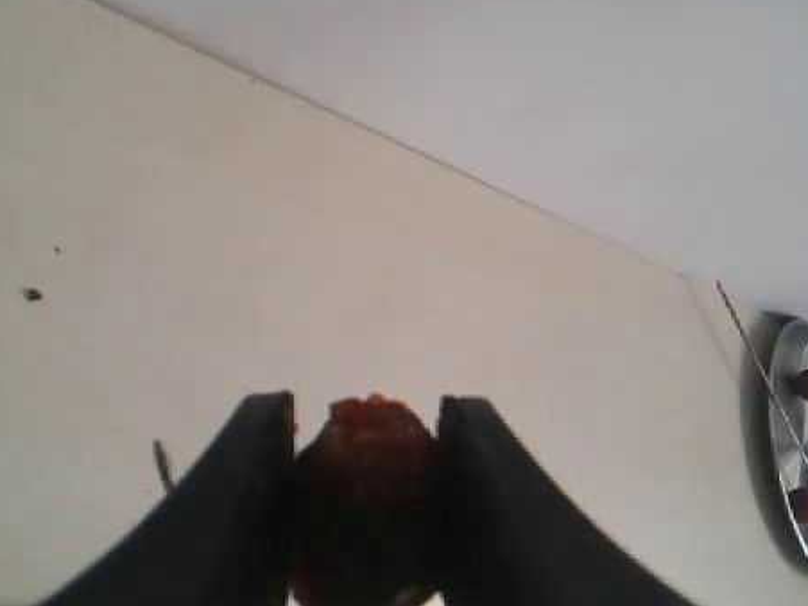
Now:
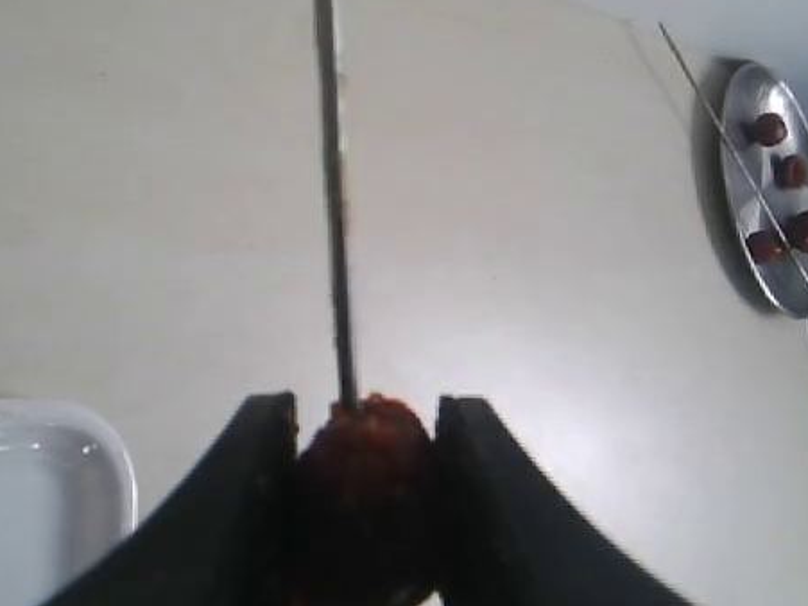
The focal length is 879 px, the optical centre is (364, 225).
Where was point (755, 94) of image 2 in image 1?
[800, 350]
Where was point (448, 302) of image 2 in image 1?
hidden
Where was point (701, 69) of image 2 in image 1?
[751, 322]
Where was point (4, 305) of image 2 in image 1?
hidden
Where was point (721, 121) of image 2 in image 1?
[768, 374]
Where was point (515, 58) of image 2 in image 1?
[587, 308]
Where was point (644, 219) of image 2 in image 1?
[694, 469]
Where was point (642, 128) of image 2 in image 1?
[695, 378]
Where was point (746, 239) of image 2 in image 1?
[788, 495]
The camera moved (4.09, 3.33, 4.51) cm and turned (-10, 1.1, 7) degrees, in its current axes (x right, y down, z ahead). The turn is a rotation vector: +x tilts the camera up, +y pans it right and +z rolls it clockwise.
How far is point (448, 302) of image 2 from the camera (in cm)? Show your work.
Same point in image 1: hidden, so can't triangulate
Estimated depth ≈ 41.3 cm
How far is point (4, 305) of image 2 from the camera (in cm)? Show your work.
Same point in image 1: hidden, so can't triangulate
Estimated depth ≈ 26.6 cm
